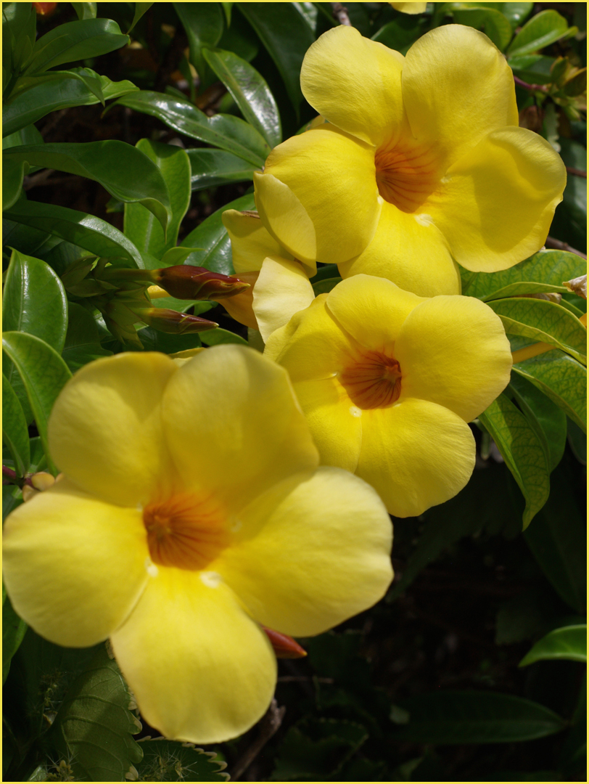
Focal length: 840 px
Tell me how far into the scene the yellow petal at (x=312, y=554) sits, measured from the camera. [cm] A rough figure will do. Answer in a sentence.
The estimated depth of the yellow petal at (x=312, y=554) from the camera is 21 cm.
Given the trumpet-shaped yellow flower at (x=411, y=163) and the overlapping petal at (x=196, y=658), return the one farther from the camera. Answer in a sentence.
Ranking the trumpet-shaped yellow flower at (x=411, y=163) and the overlapping petal at (x=196, y=658) by depth, the farther comes out as the trumpet-shaped yellow flower.
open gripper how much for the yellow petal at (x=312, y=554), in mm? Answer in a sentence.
To grasp the yellow petal at (x=312, y=554), the gripper must open about 43 mm.
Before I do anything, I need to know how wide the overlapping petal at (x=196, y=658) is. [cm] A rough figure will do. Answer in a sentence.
The true width of the overlapping petal at (x=196, y=658) is 4 cm.
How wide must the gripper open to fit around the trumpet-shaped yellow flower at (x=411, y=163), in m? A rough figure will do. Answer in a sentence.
The trumpet-shaped yellow flower at (x=411, y=163) is approximately 0.10 m in width.
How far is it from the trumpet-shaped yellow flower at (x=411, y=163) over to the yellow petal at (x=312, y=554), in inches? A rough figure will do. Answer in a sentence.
The trumpet-shaped yellow flower at (x=411, y=163) and the yellow petal at (x=312, y=554) sit about 6 in from each other.
